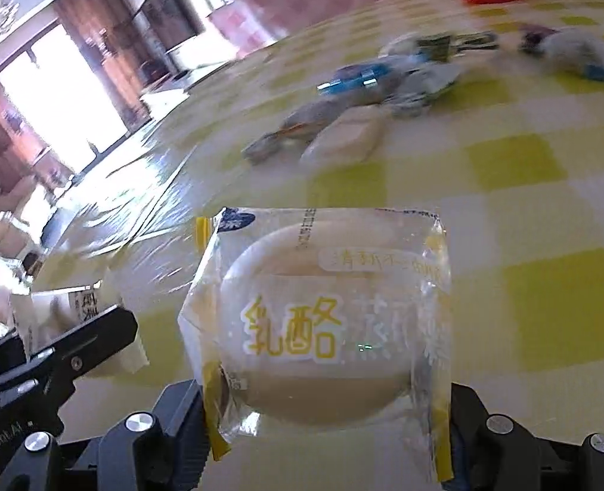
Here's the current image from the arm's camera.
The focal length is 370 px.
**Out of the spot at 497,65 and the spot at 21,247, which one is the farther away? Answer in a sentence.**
It would be the spot at 21,247.

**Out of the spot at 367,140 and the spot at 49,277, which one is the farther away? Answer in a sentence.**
It would be the spot at 49,277.

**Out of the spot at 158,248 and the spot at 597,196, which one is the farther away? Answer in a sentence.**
It would be the spot at 158,248.

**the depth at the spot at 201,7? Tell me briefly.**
2.534 m from the camera.

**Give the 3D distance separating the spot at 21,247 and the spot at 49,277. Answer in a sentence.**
It comes to 3.279 m.

